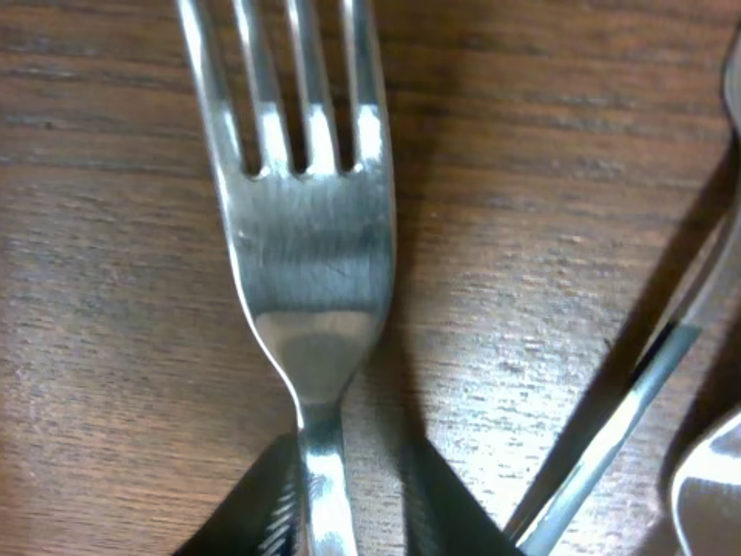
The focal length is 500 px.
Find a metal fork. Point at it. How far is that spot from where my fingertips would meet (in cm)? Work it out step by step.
Where the fingertips would meet: at (344, 460), depth ≈ 9.5 cm
Metal fork: at (311, 218), depth ≈ 7.8 cm
Forward = object depth - fingertip depth = 7.8 - 9.5 = -1.7 cm
Right of the fingertips ≈ -0.5 cm
Down from the fingertips ≈ -4.4 cm
Distance = √(forward² + right² + down²) = √((-1.7)² + (-0.5)² + (-4.4)²) = 4.7 cm
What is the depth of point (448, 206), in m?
0.078
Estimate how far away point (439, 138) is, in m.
0.074
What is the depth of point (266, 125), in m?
0.074
